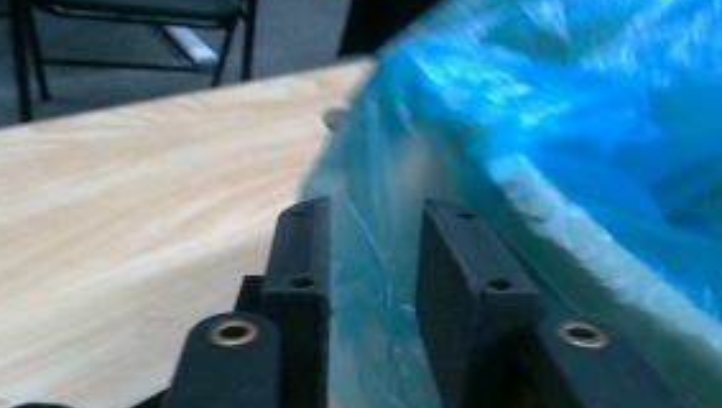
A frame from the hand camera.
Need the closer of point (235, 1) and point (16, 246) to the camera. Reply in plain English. Looks like point (16, 246).
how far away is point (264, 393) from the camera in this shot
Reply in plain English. Looks like 6.0 cm.
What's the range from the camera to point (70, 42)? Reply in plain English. Depth: 150.6 cm.
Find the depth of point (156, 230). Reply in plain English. 32.8 cm from the camera.
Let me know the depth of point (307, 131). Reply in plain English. Roughly 45.6 cm from the viewpoint.
